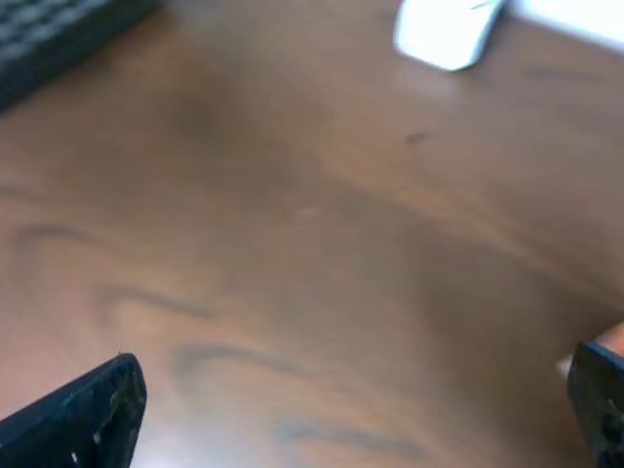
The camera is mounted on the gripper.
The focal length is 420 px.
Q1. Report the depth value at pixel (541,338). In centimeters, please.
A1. around 32.8 cm

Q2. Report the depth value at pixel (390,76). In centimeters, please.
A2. around 49.0 cm

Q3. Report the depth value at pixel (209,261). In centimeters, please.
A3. around 38.7 cm

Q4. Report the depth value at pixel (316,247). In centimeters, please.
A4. around 38.5 cm

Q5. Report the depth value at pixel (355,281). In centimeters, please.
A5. around 36.6 cm

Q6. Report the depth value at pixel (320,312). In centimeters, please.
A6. around 35.4 cm

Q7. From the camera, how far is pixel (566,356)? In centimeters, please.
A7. around 31.9 cm

